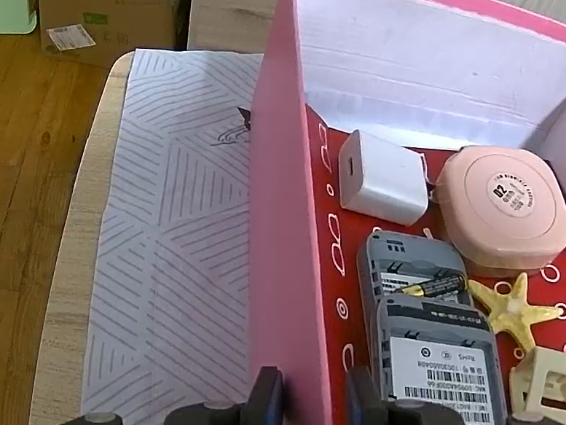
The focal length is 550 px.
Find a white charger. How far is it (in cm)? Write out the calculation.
Location: (382, 176)
Edges: (339, 165), (428, 191)
Size in pixels = sqrt((428 - 339)^2 + (191 - 165)^2) = 93 px
True size ≈ 4.9 cm
Depth = focal length * true size / size in pixels = 550 * 4.9 / 93 = 29.0 cm
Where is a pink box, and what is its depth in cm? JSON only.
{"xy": [411, 61], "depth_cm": 29.2}
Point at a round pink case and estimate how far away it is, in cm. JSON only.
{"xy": [500, 199], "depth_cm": 28.5}
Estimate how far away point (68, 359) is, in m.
0.227
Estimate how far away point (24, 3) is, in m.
1.186
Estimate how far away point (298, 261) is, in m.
0.158
